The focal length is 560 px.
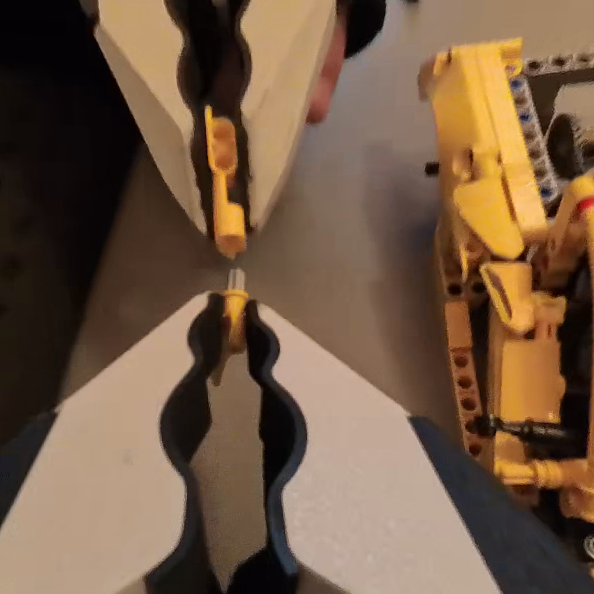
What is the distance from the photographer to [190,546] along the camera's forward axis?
68 millimetres

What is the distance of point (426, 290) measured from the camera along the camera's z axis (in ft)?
0.744

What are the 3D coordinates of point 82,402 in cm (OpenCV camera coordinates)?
(-3.8, 1.9, 9.4)

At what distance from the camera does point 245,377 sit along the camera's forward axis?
21.3 cm

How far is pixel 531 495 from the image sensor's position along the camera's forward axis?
6.48 inches

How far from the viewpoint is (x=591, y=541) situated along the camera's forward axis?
0.150 m

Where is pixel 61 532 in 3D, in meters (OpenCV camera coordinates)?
(-0.031, 0.032, 0.068)

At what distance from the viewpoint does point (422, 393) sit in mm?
204

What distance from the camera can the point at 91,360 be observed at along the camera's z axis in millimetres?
222

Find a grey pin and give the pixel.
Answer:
[236,280]

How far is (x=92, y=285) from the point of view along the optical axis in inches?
9.52

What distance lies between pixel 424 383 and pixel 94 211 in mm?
160
